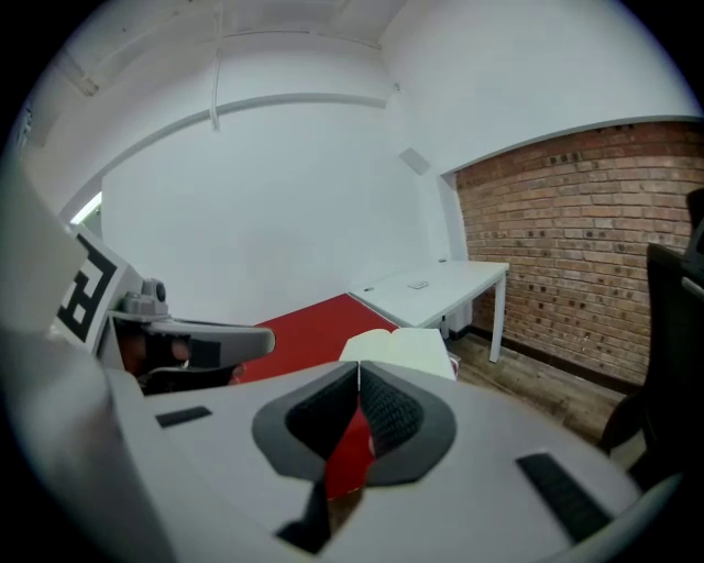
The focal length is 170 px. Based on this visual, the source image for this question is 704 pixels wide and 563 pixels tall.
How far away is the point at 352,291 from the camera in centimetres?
102.6

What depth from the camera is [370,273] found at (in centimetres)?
108.8

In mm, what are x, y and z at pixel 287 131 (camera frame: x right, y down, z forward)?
(-434, -935, 789)

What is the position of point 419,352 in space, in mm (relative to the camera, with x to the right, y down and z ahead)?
(159, 184, 385)

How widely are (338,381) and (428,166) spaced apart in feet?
4.699

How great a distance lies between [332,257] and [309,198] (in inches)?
15.04

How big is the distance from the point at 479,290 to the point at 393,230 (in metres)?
0.673

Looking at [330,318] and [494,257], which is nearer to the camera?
[330,318]

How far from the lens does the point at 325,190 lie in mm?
925

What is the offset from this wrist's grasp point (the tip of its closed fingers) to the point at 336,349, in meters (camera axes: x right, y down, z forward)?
(-0.059, 0.170, 0.400)

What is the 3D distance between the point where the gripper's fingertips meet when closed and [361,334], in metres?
0.440

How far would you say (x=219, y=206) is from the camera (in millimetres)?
720

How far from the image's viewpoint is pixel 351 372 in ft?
0.319

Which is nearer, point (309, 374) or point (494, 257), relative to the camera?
point (309, 374)

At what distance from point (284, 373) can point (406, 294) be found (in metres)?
0.618

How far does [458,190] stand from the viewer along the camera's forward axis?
111.0 cm

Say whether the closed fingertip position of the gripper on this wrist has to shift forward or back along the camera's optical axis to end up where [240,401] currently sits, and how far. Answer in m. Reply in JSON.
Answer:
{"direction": "back", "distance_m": 0.060}

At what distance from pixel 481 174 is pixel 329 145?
3.489ft

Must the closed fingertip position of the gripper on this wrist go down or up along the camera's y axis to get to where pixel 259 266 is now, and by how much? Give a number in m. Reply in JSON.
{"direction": "up", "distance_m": 0.126}

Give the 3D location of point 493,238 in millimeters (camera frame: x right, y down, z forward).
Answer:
(987, -302, 979)

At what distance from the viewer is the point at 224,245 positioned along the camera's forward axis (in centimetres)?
76.0

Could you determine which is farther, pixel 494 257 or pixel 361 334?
pixel 494 257

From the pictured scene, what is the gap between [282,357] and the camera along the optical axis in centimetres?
51.2

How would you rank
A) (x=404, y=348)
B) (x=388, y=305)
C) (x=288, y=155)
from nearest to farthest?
(x=404, y=348), (x=388, y=305), (x=288, y=155)

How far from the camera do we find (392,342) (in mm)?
447

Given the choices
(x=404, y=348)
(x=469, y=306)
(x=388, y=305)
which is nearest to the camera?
(x=404, y=348)

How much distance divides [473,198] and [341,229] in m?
1.012
